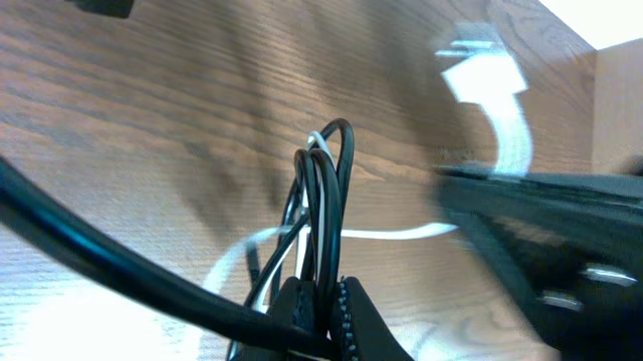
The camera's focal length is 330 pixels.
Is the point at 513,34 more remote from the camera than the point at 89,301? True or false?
True.
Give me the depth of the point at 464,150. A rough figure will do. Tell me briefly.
Depth: 45 centimetres.
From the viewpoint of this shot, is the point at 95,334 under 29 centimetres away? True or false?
True.
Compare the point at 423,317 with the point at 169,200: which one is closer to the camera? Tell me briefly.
The closer one is the point at 169,200.
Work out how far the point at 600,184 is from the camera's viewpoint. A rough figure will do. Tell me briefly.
About 12 centimetres.
